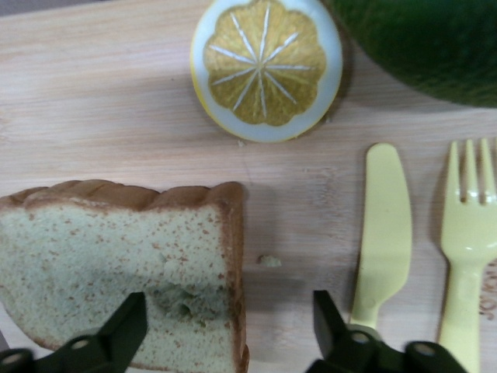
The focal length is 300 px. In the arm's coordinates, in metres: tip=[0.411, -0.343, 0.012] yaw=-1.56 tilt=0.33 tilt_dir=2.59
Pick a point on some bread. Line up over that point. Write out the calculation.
Bread: pixel (83, 244)
Where the gripper would land: (230, 297)
Error right in the image ≈ -0.071 m
Error up in the image ≈ 0.036 m
Image right, in the arm's axes = (cos(yaw), sin(yaw)) = (cos(-1.56), sin(-1.56)) = (0.011, -1.000)
Image up, in the arm's axes = (-sin(yaw), cos(yaw)) = (1.000, 0.011)
Move = error right × image right + error up × image up = -0.071 × (0.011, -1.000) + 0.036 × (1.000, 0.011) = (0.035, 0.071) m
Goal = tip + move = (0.411, -0.343) + (0.035, 0.071) = (0.446, -0.272) m
Length of the move = √(0.035² + 0.071²) = 0.079 m
Lined up already (within 0.02 m)? 0.079 ≥ 0.02, so no
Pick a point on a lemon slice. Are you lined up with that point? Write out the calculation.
Lemon slice: pixel (266, 56)
Where the gripper would land: (230, 297)
Error right in the image ≈ 0.018 m
Error up in the image ≈ 0.120 m
Image right, in the arm's axes = (cos(yaw), sin(yaw)) = (cos(-1.56), sin(-1.56)) = (0.011, -1.000)
Image up, in the arm's axes = (-sin(yaw), cos(yaw)) = (1.000, 0.011)
Move = error right × image right + error up × image up = 0.018 × (0.011, -1.000) + 0.120 × (1.000, 0.011) = (0.120, -0.017) m
Goal = tip + move = (0.411, -0.343) + (0.120, -0.017) = (0.531, -0.360) m
Length of the move = √(0.120² + (-0.017)²) = 0.121 m
Lined up (within 0.02 m)? 0.121 ≥ 0.02, so no
